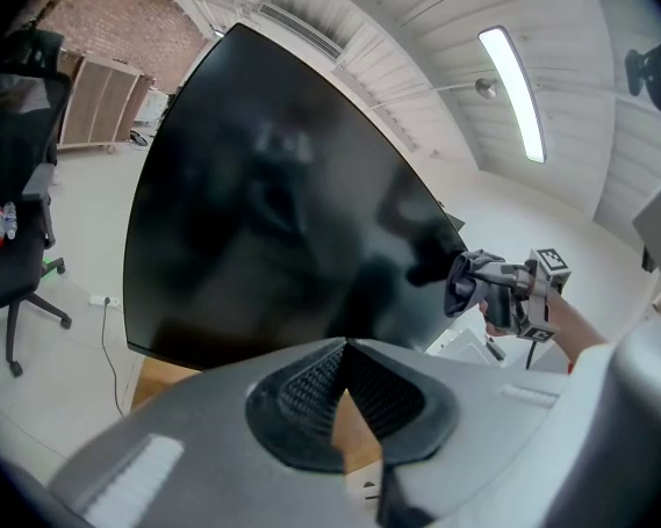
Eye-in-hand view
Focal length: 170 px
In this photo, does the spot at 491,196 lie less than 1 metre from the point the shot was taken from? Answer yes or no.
No

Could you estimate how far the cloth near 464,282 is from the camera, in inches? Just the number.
9.9

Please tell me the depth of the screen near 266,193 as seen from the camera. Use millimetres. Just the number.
125

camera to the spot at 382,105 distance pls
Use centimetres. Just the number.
224.8

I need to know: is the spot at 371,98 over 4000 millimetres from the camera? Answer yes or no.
No

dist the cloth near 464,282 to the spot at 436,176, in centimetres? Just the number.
315.5

